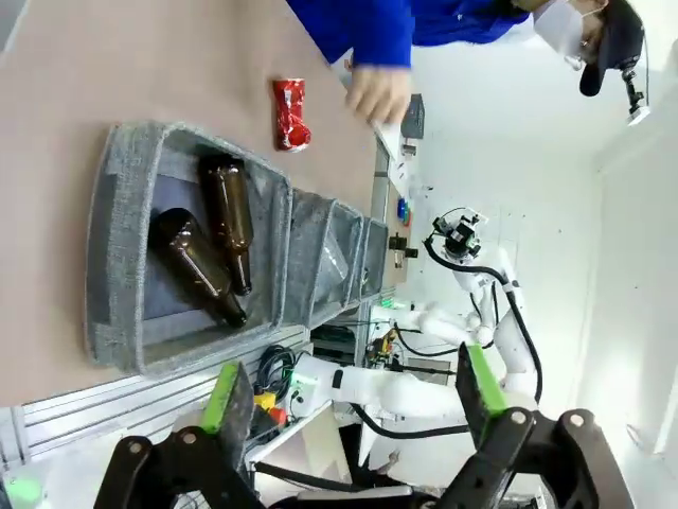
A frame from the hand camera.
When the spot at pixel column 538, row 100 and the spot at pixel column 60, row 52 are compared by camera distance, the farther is the spot at pixel column 538, row 100.
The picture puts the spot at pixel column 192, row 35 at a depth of 0.38 m.
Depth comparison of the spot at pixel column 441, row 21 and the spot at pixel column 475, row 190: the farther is the spot at pixel column 475, row 190.
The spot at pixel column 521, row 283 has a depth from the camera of 3.57 m.
